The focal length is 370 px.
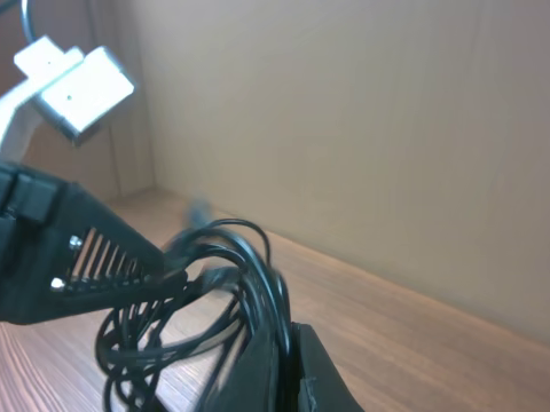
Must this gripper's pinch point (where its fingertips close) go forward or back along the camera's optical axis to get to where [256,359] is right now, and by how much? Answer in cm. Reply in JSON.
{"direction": "back", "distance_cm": 2.3}

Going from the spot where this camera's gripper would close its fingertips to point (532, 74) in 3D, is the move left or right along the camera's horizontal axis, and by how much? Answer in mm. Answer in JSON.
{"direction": "right", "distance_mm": 331}

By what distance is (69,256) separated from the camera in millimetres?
175

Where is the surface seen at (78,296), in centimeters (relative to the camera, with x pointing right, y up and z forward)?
(-9.3, -4.3, 17.9)

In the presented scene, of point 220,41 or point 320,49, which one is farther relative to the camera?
point 220,41

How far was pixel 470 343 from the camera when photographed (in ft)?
1.804

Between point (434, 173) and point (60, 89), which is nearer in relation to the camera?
point (60, 89)

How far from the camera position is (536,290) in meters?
0.546

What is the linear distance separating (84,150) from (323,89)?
0.647 metres

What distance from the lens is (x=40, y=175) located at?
155 mm

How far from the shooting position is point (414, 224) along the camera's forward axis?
2.119ft

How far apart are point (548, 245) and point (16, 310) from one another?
61.8 centimetres

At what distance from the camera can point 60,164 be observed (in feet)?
3.035

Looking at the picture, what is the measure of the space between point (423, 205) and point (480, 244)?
10.8cm

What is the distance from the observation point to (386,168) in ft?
2.120

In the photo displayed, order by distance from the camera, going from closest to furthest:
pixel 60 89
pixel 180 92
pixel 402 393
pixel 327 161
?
pixel 60 89 < pixel 402 393 < pixel 327 161 < pixel 180 92

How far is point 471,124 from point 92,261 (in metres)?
0.533

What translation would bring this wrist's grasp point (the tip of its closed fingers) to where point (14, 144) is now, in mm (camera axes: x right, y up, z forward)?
(-122, 62, 77)

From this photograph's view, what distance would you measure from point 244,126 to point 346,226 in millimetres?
318

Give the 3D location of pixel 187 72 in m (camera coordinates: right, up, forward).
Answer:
(-0.210, 0.322, 0.903)

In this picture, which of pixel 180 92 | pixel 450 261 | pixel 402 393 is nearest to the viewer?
pixel 402 393

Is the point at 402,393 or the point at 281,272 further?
the point at 281,272

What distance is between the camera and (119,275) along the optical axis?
7.75 inches

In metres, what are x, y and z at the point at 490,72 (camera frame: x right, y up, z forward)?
(0.297, 0.183, 0.495)

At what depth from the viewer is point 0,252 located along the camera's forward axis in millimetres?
149

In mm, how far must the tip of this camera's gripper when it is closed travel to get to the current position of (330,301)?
575

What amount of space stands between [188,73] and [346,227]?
529mm
